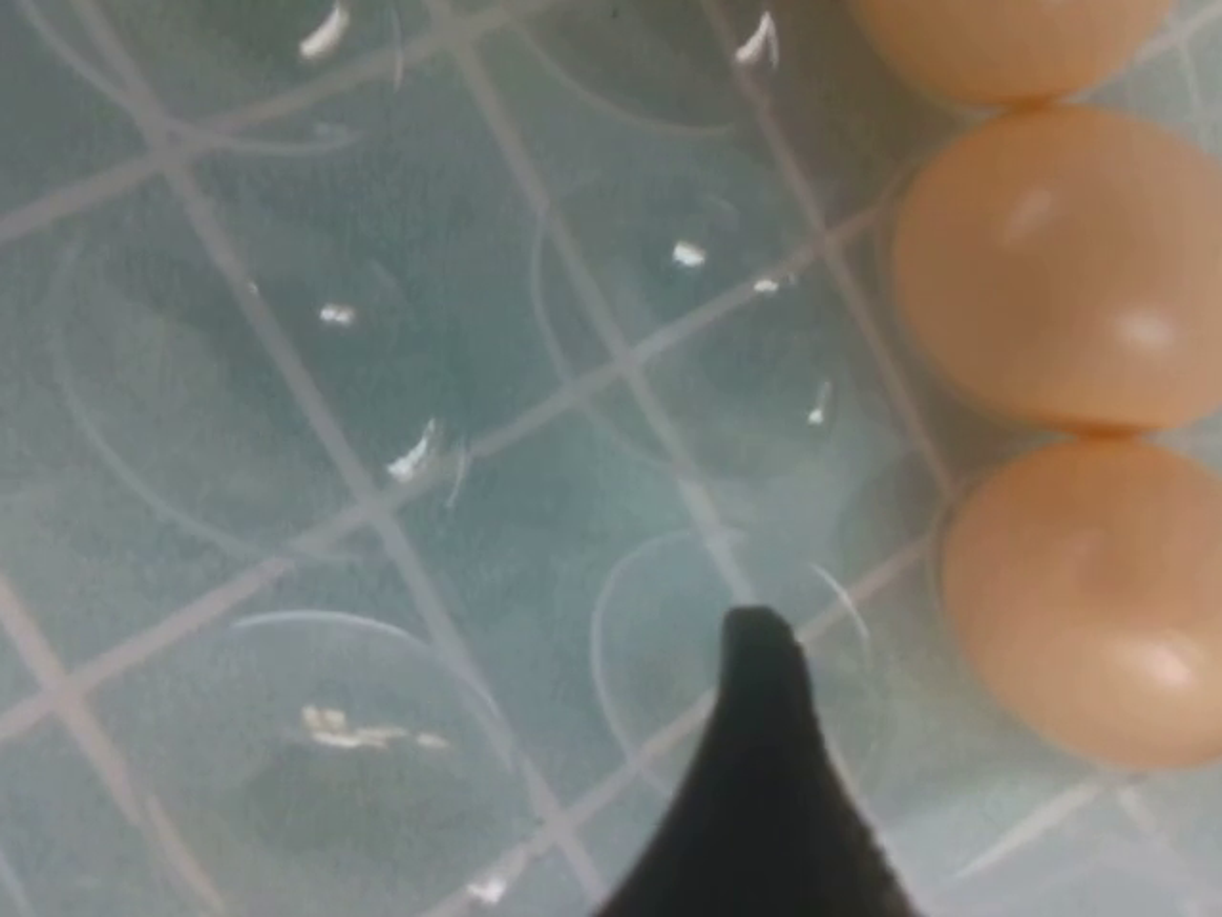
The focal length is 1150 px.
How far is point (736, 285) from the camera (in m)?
0.170
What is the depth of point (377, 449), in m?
0.147
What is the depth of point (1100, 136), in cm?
15.6
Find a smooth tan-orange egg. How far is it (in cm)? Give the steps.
Pixel: (1058, 253)
Edge pixels: (1057, 107), (1057, 426)
Apparent size = 426 - 107 = 319 px
True size ≈ 4.4 cm
Distance from the camera = focal length × true size / apparent size = 1150 × 4.4 / 319 = 15.9 cm
